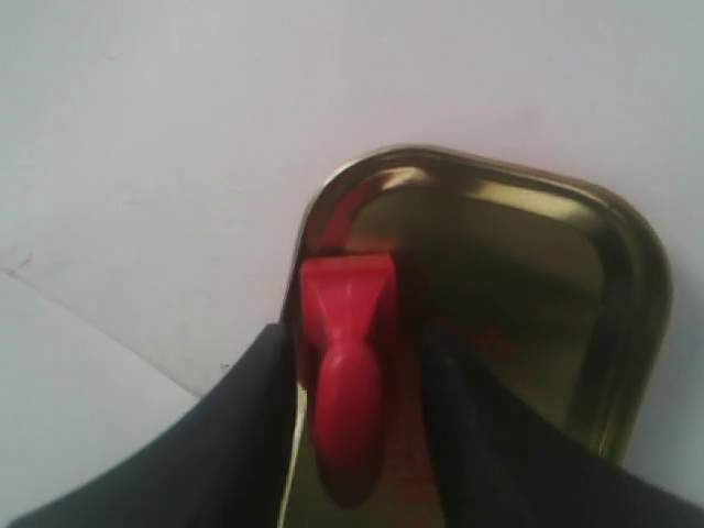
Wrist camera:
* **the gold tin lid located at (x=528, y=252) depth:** 0.128 metres
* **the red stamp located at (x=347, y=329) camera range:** 0.101 metres
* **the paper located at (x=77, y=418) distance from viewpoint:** 0.150 metres
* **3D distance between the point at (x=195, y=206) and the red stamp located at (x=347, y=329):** 0.060 metres
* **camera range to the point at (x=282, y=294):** 0.139 metres
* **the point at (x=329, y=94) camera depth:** 0.132 metres
